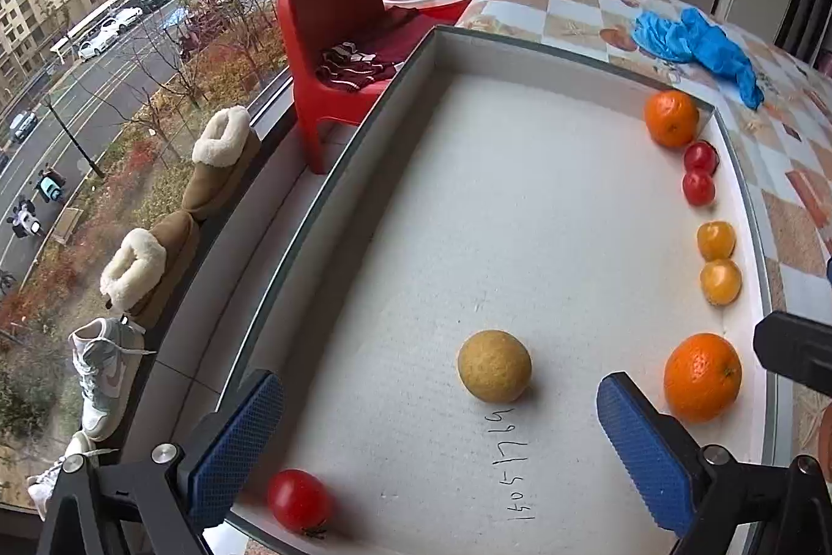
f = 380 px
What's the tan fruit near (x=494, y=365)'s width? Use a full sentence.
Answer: Side to side, the width of the tan fruit near (x=494, y=365) is about 27mm.
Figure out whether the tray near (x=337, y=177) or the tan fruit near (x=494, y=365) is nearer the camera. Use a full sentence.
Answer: Of the tan fruit near (x=494, y=365) and the tray near (x=337, y=177), nearest the camera position is the tan fruit.
